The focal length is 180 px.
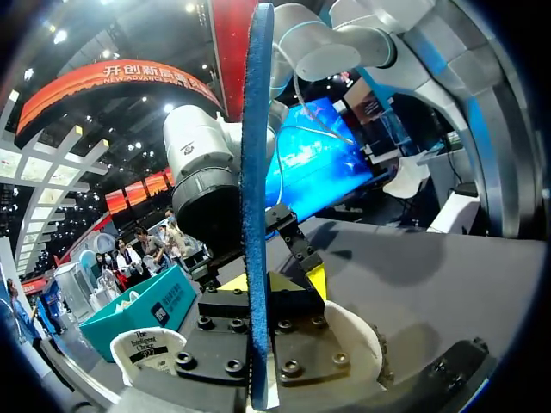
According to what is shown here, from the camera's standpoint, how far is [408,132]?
862 millimetres

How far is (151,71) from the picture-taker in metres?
2.608

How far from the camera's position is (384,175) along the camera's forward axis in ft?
10.123

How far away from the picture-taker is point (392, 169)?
10.011 ft

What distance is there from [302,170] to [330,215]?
1.360 meters

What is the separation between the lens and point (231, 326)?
0.208 feet

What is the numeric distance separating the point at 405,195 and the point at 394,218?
1.749ft

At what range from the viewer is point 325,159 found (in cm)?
243.9

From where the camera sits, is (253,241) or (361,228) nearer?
(253,241)

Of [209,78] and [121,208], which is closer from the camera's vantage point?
[209,78]

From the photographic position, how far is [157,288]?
0.401 m

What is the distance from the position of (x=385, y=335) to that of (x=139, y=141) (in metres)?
6.690

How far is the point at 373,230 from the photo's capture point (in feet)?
1.357

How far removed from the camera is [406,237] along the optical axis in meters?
0.286

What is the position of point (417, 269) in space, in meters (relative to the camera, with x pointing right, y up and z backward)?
(0.226, -0.098, -0.197)

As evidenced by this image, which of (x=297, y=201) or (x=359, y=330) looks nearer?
(x=359, y=330)

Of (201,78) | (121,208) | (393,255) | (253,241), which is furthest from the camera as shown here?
(121,208)

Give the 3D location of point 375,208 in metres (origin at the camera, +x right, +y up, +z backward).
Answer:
(1.628, -0.043, -2.450)

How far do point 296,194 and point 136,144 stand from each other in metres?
5.606

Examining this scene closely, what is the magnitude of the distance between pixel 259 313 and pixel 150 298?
45.2 cm

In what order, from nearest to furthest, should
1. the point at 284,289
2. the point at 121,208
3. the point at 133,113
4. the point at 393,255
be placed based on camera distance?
the point at 284,289 < the point at 393,255 < the point at 133,113 < the point at 121,208

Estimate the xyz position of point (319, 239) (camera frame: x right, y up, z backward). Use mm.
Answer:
(165, -110, -572)

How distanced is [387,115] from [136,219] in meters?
7.650
